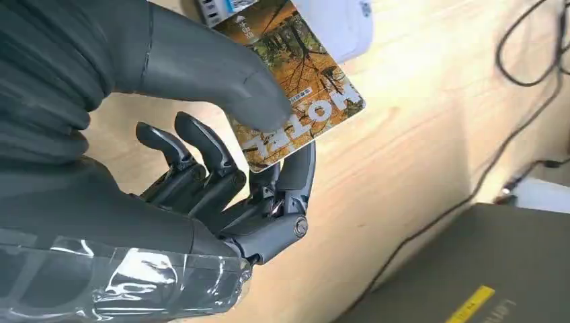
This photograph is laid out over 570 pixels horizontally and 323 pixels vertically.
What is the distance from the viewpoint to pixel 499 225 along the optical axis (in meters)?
0.36

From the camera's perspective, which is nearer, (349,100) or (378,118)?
(349,100)

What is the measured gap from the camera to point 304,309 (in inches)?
13.15

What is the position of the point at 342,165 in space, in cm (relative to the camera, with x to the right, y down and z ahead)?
(5.6, 0.2, 28.6)

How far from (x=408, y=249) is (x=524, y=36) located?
0.32 meters

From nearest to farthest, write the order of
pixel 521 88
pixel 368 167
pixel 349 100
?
pixel 349 100 < pixel 368 167 < pixel 521 88

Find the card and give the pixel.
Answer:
(296, 94)

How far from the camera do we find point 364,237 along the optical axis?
1.123ft

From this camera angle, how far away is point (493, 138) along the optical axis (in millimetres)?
421

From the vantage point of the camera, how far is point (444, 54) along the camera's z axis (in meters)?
0.31

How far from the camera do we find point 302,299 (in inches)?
12.81

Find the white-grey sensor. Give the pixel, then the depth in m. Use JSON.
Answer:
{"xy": [337, 20], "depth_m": 0.207}

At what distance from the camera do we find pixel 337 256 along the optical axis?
32.9 cm

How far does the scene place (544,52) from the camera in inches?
16.34

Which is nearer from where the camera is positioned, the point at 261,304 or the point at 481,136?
the point at 261,304

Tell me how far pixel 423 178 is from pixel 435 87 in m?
0.11

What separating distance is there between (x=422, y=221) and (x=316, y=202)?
0.632 feet

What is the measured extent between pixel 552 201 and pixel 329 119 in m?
0.49

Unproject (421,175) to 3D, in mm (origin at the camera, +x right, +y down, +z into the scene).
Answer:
(168, 14, 359)
